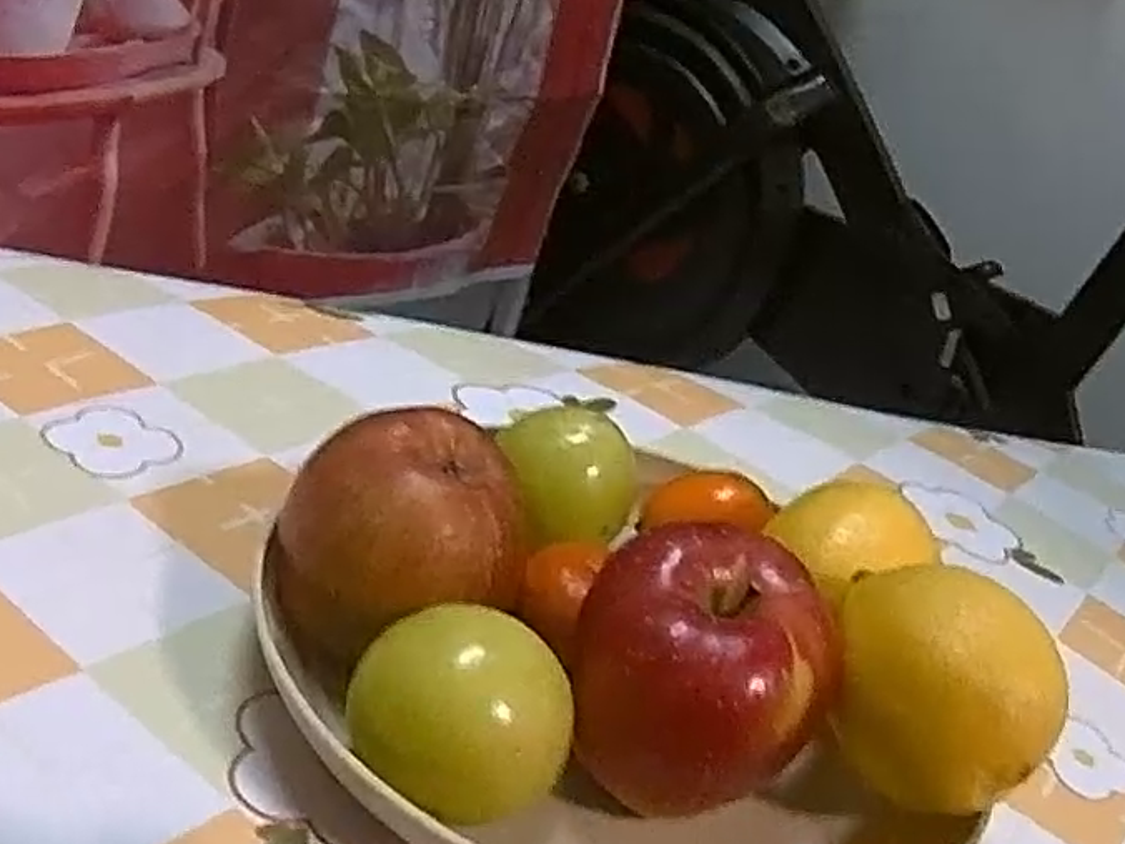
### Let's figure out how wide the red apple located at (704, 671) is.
2.3 in.

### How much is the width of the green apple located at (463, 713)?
1.9 in.

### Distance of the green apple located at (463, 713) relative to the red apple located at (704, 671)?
2.0 in.

